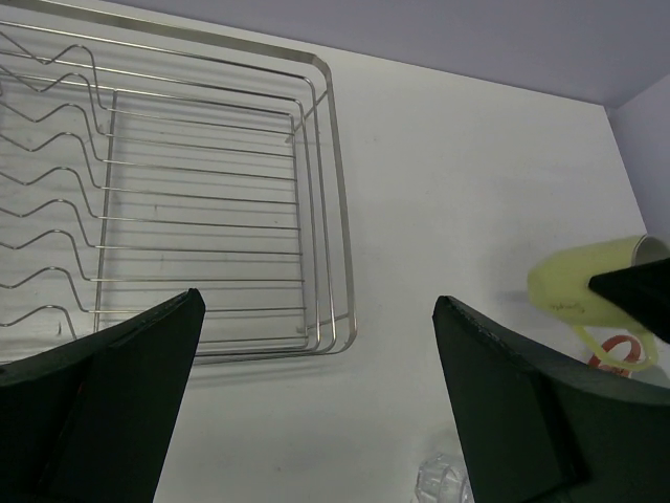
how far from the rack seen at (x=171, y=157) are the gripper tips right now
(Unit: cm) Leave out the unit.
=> 37.0
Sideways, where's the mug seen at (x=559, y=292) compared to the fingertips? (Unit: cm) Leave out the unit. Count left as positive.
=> -22.2
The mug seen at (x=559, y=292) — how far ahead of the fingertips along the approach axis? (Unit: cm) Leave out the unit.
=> 14.3
